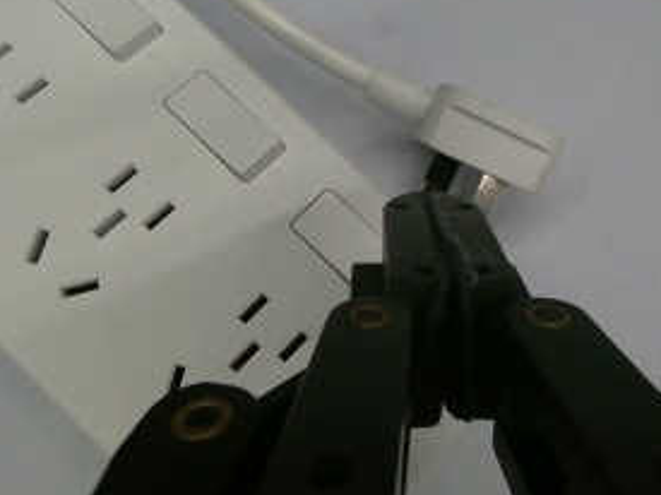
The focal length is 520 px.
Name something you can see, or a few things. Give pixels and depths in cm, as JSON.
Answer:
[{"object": "power strip", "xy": [97, 186], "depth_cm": 12.9}]

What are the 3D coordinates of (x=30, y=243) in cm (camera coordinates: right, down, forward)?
(-6.7, -0.1, 12.6)

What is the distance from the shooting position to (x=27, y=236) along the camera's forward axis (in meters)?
0.126

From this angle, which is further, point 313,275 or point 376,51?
point 376,51

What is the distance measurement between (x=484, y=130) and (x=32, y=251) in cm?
10.8

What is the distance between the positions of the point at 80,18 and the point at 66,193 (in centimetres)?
4.6

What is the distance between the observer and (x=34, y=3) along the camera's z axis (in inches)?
5.42

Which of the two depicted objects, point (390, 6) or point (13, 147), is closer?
point (13, 147)

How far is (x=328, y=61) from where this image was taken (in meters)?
0.141

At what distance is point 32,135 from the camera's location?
13.1 cm

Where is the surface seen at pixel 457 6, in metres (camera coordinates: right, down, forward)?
(0.043, -0.081, 0.168)

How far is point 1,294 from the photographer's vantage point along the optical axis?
0.405 ft

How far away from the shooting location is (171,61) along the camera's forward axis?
0.136 metres

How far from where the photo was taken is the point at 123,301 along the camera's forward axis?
0.406 feet

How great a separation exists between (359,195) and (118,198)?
2.22 inches

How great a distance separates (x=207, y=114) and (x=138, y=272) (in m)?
0.042

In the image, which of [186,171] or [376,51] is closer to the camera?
[186,171]

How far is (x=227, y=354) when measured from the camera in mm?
122
